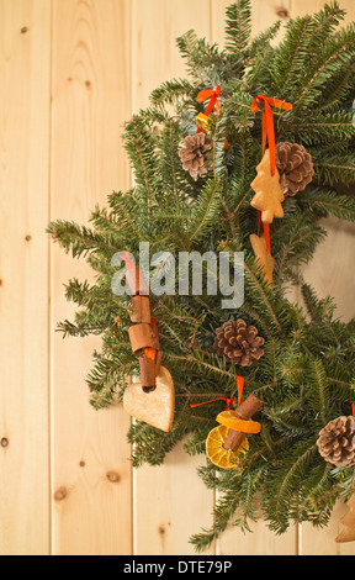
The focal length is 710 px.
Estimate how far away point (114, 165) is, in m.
1.04
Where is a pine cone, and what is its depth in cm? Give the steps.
Pixel: (293, 167)
Edge pixels: (289, 142), (297, 191)
Apparent size = √((297 − 289)² + (191 − 142)²) = 50 px
Actual size ≈ 5.9 cm
Distance = focal length × actual size / apparent size = 710 × 5.9 / 50 = 83.8 cm
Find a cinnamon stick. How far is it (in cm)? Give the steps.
Pixel: (244, 415)
Edge pixels: (228, 448), (255, 395)
Apparent size = √((255 − 228)² + (448 − 395)²) = 59 px
Actual size ≈ 6.8 cm
Distance = focal length × actual size / apparent size = 710 × 6.8 / 59 = 81.8 cm
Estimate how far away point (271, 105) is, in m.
0.83
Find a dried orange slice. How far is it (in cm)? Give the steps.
Pixel: (238, 422)
Edge pixels: (217, 415), (259, 430)
Apparent size = √((259 − 217)² + (430 − 415)²) = 45 px
Actual size ≈ 5.0 cm
Distance = focal length × actual size / apparent size = 710 × 5.0 / 45 = 78.9 cm
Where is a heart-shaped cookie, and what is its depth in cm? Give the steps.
Pixel: (152, 401)
Edge pixels: (132, 416), (173, 385)
Apparent size = √((173 − 132)² + (416 − 385)²) = 51 px
Actual size ≈ 5.9 cm
Distance = focal length × actual size / apparent size = 710 × 5.9 / 51 = 82.1 cm
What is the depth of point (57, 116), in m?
1.05
